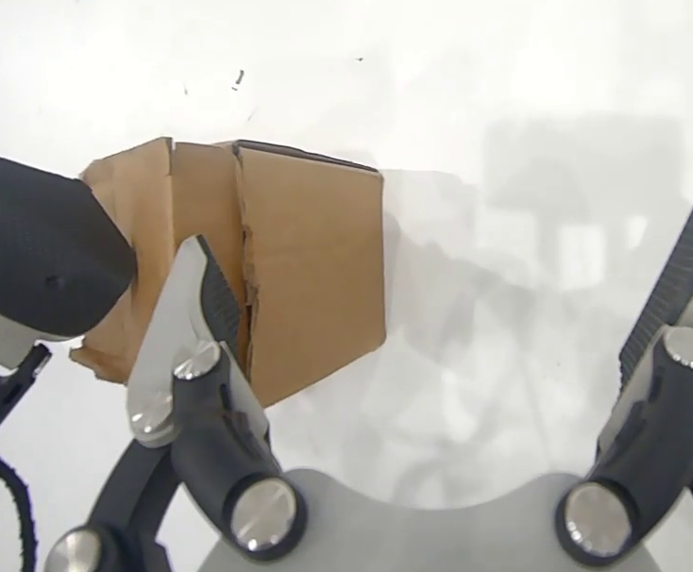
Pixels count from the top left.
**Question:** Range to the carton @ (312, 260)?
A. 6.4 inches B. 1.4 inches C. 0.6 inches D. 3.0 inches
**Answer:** A.

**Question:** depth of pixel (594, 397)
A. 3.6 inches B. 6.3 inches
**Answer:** B.

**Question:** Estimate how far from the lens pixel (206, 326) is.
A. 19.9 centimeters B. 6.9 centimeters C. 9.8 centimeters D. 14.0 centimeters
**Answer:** C.

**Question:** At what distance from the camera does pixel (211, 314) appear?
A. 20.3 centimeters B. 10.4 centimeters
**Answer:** B.

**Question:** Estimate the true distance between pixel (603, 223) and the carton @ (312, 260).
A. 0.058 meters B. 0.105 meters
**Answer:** B.

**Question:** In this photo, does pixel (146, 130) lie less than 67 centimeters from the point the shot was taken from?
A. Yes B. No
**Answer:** A.

